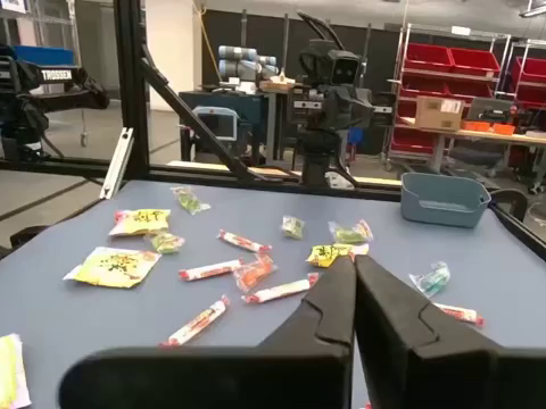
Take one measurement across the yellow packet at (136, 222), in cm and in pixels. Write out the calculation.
Real size ≈ 6.7 cm
Endpoints: (116, 222), (166, 222)
Size in the image = 166 − 116 = 50 px
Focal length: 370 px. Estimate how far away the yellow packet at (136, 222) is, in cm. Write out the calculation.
Depth = focal length × real size ÷ size in the image = 370 × 6.7 ÷ 50 = 49.6 cm
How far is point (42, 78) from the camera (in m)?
0.682
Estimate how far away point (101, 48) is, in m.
3.869
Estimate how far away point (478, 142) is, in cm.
369.6
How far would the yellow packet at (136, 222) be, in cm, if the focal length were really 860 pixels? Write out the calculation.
Depth = focal length × real size ÷ size in the image = 860 × 6.7 ÷ 50 = 115.2 cm
